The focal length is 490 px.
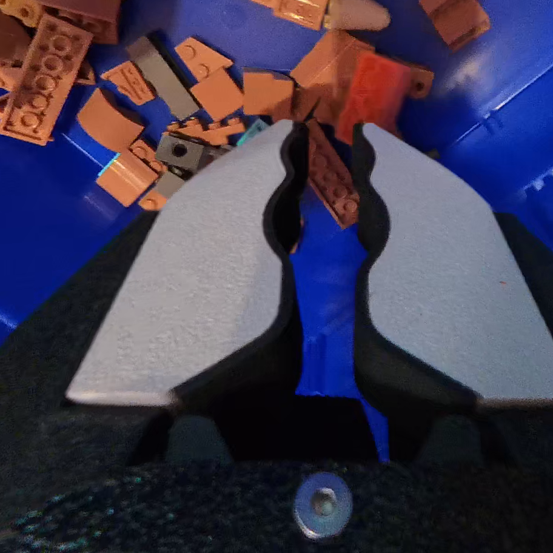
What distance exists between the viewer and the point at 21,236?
172 mm

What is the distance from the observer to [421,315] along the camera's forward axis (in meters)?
0.074

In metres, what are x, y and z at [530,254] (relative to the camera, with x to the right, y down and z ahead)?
(0.044, -0.004, 0.081)

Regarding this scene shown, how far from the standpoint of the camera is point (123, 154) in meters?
0.192

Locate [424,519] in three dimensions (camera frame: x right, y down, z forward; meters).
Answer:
(0.015, 0.023, 0.053)

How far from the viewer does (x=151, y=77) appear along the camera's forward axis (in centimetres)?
17.4

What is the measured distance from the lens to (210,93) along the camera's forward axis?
0.575ft

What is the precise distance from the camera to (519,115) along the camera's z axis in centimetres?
15.3

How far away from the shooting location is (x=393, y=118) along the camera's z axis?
157 mm

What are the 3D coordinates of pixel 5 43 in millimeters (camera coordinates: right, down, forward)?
(-98, -86, 174)

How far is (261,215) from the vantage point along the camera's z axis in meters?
0.093

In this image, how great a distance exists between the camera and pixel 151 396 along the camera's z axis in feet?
0.227
